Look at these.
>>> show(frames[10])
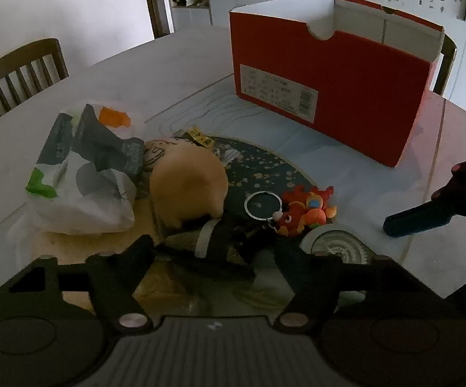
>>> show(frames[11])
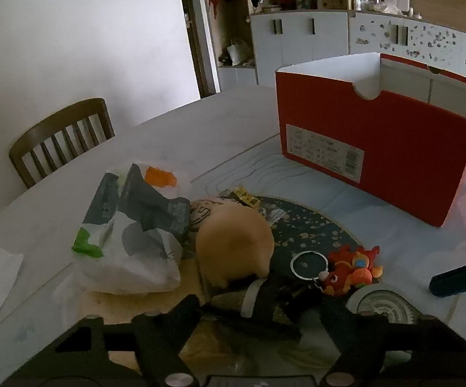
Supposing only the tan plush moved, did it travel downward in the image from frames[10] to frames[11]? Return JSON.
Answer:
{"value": "yes"}
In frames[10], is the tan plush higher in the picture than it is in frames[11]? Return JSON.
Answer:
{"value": "yes"}
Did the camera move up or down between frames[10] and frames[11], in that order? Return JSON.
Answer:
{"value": "up"}
